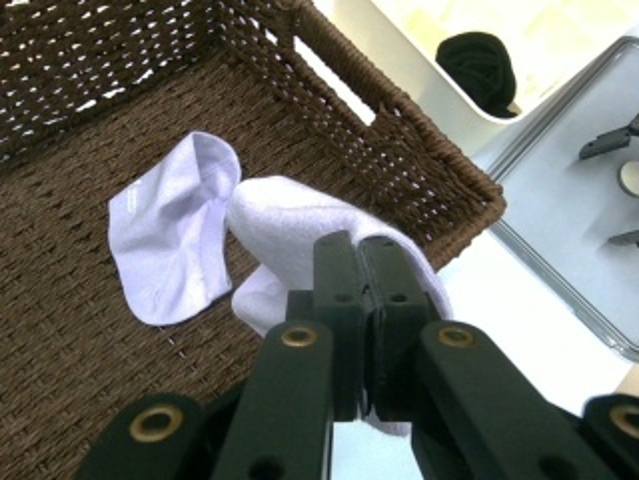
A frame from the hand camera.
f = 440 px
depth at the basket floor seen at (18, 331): 28.4 cm
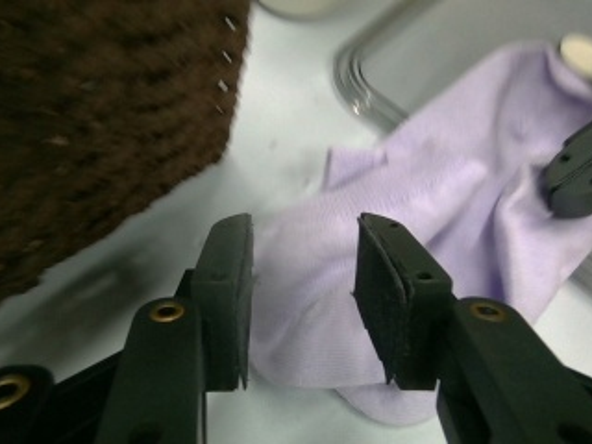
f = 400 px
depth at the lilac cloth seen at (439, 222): 14.0 cm
